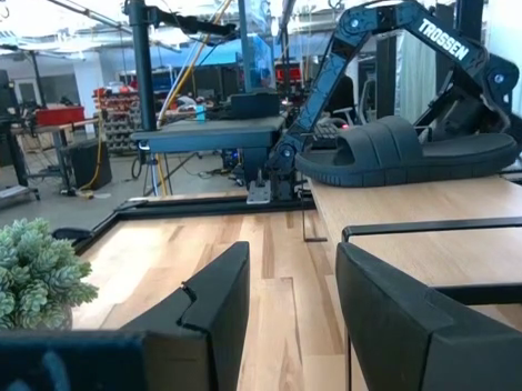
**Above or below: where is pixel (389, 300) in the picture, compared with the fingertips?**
below

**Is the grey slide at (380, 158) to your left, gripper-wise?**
no

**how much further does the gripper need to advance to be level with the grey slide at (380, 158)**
approx. 31.5 cm

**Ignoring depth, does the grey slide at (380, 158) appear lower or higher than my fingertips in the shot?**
higher

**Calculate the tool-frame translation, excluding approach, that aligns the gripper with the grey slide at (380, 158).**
right: 12.9 cm, down: 4.9 cm

